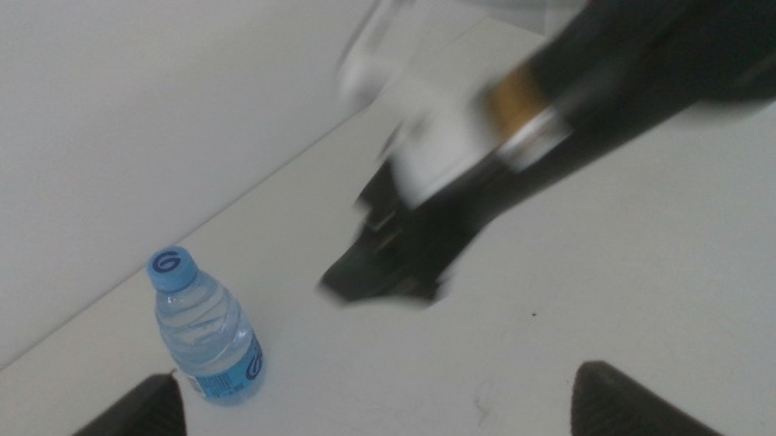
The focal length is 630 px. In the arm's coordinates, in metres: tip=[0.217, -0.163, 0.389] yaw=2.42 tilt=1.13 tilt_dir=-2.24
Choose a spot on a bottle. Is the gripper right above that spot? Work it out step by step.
Bottle: pixel (208, 330)
Where the gripper would land: below the picture
Offset right in the picture ≈ -0.151 m
Offset up in the picture ≈ 0.221 m
Picture right, in the arm's axes = (cos(yaw), sin(yaw)) = (cos(2.42), sin(2.42)) = (-0.751, 0.661)
Picture up, in the arm's axes = (-sin(yaw), cos(yaw)) = (-0.661, -0.751)
Move = offset right × picture right + offset up × picture up = -0.151 × (-0.751, 0.661) + 0.221 × (-0.661, -0.751) = (-0.033, -0.266) m
New position = tip + move = (0.217, -0.163) + (-0.033, -0.266) = (0.184, -0.429) m
Distance to move = √((-0.033)² + (-0.266)²) = 0.268 m
Lined up (within 0.02 m)? 0.268 ≥ 0.02, so no
